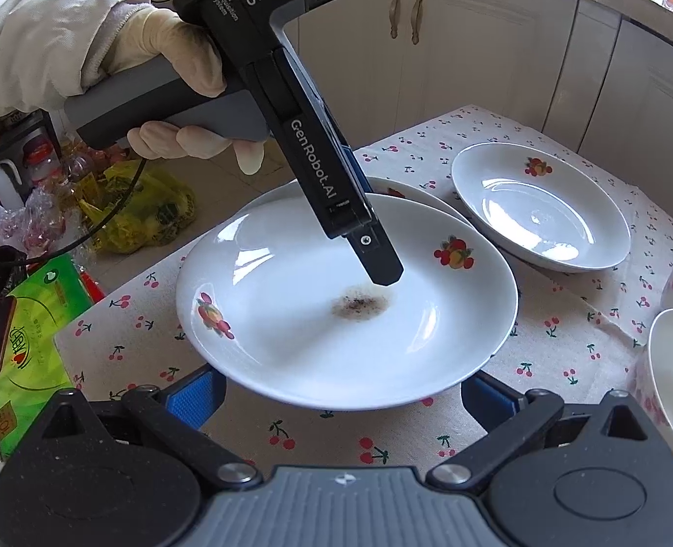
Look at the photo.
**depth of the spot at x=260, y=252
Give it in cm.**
Somewhere near 19.7 cm.

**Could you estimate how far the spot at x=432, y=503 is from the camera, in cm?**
It's 4.8 cm away.

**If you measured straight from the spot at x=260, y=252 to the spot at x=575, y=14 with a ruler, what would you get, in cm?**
Around 72.0 cm, point to point.

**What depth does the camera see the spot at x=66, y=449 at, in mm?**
It's roughly 52 mm from the lens.

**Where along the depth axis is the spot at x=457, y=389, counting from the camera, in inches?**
7.7 in or so.

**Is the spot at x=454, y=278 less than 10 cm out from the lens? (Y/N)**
N

